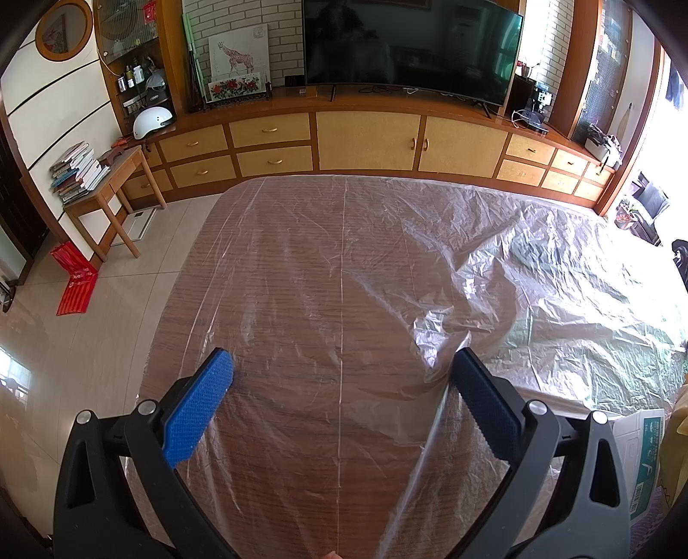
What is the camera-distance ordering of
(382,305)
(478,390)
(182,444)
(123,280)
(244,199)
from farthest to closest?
(123,280), (244,199), (382,305), (478,390), (182,444)

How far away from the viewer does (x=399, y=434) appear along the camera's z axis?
9.7 centimetres

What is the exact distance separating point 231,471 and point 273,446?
0.93 inches

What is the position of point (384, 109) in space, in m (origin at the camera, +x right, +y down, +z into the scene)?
(0.221, -0.887, 1.143)

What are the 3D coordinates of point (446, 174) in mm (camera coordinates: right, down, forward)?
(659, -669, 1473)

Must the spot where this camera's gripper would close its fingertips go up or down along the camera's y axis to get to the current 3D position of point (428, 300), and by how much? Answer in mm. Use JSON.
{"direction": "up", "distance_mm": 24}

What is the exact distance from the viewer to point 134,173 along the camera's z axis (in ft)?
4.016

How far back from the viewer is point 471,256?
0.154 metres

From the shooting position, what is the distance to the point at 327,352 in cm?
11.9

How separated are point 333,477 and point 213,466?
2.11 inches

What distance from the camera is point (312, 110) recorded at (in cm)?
114.0

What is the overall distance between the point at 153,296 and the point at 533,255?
4.519 ft

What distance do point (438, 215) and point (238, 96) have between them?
162.6 centimetres

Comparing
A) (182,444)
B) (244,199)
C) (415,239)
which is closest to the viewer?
(182,444)

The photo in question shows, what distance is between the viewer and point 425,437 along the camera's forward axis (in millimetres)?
96

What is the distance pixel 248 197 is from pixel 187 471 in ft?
0.607

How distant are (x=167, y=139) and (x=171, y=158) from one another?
0.133 meters

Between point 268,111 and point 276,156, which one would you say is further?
point 276,156

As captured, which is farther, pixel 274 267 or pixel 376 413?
pixel 274 267

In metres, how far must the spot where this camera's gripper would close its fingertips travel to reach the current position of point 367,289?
0.034

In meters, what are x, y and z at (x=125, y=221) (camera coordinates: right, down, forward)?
(-1.529, -0.422, 1.369)

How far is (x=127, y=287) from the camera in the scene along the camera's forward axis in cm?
107.4

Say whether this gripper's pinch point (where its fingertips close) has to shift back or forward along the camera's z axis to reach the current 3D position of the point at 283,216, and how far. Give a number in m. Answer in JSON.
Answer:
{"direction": "forward", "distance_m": 0.042}

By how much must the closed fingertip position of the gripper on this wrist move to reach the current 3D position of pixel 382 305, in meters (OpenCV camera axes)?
(0.021, -0.022, 0.003)

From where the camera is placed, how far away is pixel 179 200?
4.789 ft

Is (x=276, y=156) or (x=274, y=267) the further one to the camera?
(x=276, y=156)

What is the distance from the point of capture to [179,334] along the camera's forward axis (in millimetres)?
122
